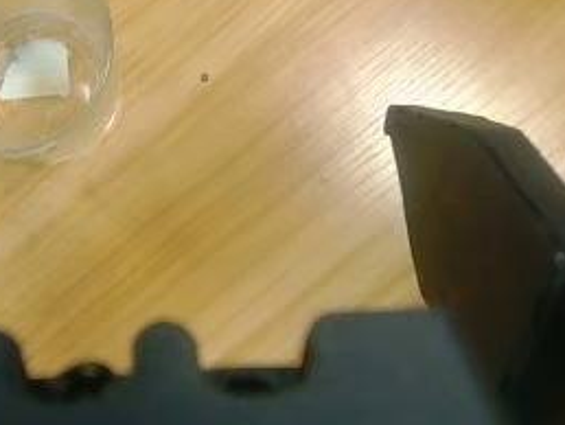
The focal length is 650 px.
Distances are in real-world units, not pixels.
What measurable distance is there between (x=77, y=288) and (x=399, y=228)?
0.458ft

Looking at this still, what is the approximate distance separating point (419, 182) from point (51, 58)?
198 mm

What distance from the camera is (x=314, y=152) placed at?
0.285 metres

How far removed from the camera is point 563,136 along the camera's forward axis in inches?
11.92

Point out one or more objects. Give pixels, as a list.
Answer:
- small clear glass tumbler (1, 44)

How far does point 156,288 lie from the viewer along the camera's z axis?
0.900ft

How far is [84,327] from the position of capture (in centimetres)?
26.9

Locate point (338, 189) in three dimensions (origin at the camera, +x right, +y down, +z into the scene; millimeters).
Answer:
(23, -10, 287)

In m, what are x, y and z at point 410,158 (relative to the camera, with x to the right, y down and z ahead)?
(0.022, -0.010, 0.122)

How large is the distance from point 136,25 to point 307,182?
0.100 m

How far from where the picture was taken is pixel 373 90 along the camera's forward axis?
0.289 metres

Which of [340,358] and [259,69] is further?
[259,69]

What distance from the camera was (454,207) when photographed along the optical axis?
0.354 feet

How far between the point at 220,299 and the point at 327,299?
1.79 inches

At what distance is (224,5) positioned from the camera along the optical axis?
277 mm

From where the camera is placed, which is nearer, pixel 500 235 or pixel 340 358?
pixel 340 358

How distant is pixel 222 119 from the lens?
0.912ft
